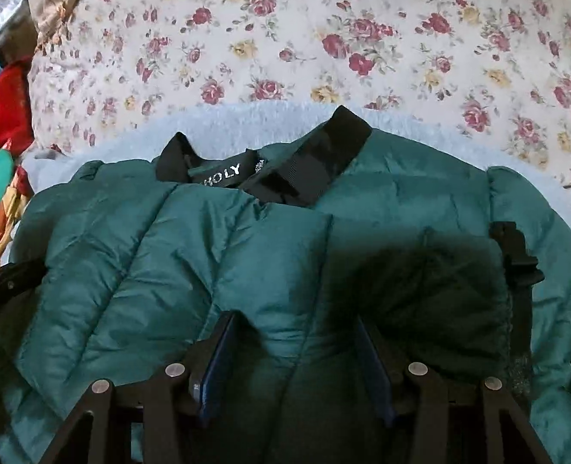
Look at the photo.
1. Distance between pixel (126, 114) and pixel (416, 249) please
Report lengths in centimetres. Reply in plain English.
The distance is about 37.1 cm.
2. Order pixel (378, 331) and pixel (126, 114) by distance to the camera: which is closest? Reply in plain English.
Pixel (378, 331) is in front.
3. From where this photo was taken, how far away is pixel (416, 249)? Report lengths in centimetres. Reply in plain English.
About 10.5 cm.
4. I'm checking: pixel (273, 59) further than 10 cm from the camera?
yep
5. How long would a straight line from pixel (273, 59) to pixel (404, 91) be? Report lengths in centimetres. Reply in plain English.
Looks like 12.7 cm.
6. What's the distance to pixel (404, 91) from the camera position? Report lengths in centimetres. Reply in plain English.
Close to 19.5 cm.
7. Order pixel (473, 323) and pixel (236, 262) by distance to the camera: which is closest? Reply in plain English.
Pixel (473, 323) is closer.
